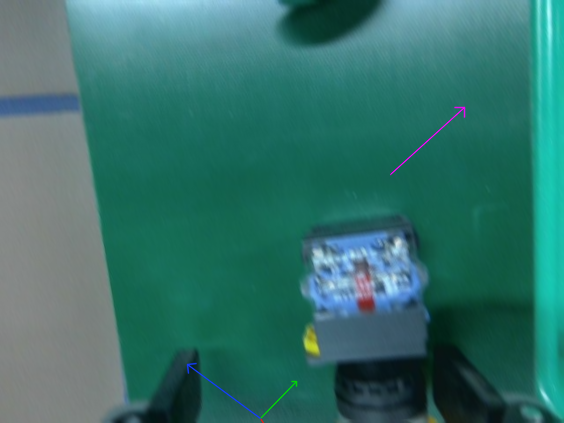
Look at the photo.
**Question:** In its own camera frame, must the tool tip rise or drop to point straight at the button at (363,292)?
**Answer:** up

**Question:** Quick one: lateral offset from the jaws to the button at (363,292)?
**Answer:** right: 1.3 centimetres

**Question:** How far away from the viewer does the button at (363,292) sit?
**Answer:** approx. 12.7 centimetres

